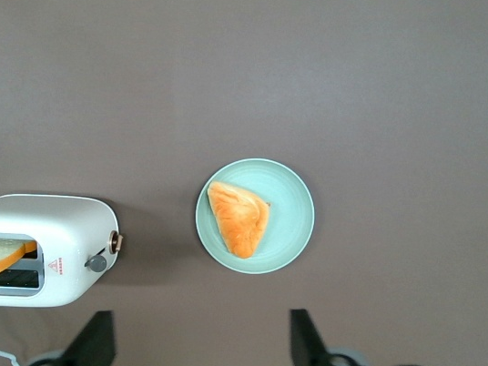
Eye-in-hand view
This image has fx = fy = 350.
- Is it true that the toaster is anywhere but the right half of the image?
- Yes.
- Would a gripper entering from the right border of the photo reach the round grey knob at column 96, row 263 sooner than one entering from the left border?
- No.
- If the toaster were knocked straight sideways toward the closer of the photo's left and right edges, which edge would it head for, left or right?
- Left.
